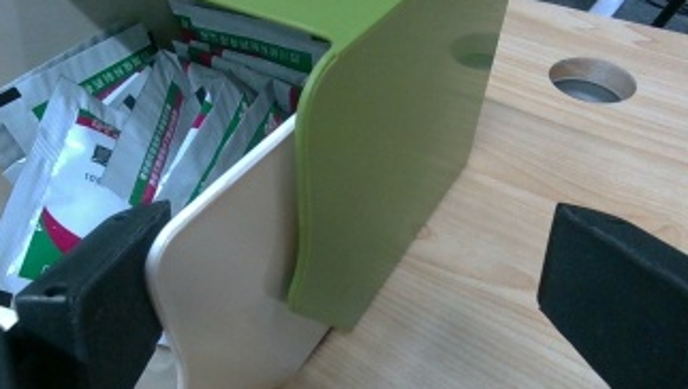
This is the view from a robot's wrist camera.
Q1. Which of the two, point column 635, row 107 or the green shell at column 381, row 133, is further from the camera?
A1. point column 635, row 107

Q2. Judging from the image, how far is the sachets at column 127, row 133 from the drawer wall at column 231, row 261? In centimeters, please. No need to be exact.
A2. 9

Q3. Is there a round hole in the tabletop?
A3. Yes, there is a round hole in the tabletop.

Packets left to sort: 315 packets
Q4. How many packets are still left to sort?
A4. 315 packets

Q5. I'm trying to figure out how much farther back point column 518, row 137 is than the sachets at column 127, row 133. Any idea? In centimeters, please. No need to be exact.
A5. 11

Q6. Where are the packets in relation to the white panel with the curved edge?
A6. The packets are behind the white panel, inside the container.

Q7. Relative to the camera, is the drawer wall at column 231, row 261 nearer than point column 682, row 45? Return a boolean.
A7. true

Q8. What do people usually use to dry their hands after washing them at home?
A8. A towel

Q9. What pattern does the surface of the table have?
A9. Light wood grain

